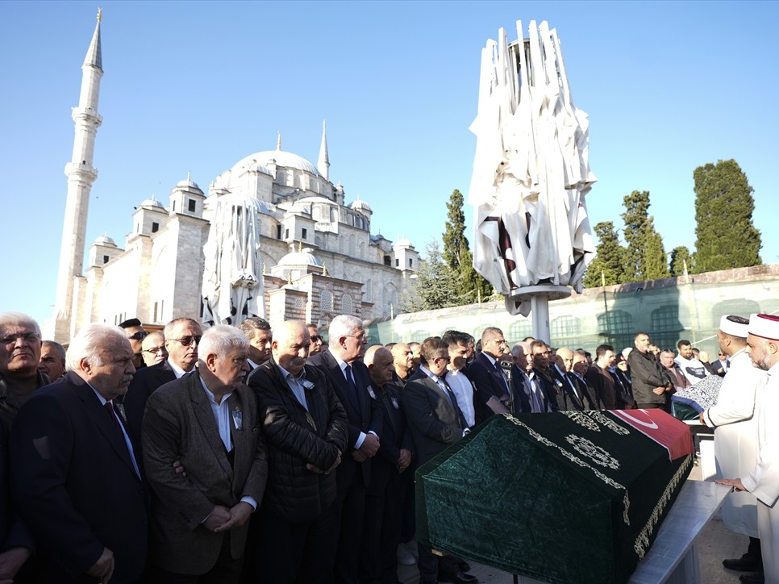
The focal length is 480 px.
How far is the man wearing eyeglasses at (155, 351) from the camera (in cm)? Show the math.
Edge pixels: (153, 331), (153, 365)
Real span ≈ 30.2 cm
Span in the image = 365 - 331 = 34 px
Depth = focal length · real span / span in the image = 480 · 30.2 / 34 = 426.4 cm
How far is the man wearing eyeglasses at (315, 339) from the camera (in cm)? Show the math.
Edge pixels: (313, 324), (316, 354)
Real span ≈ 36.7 cm
Span in the image = √((316 - 313)² + (354 - 324)²) = 30 px
Depth = focal length · real span / span in the image = 480 · 36.7 / 30 = 587.2 cm
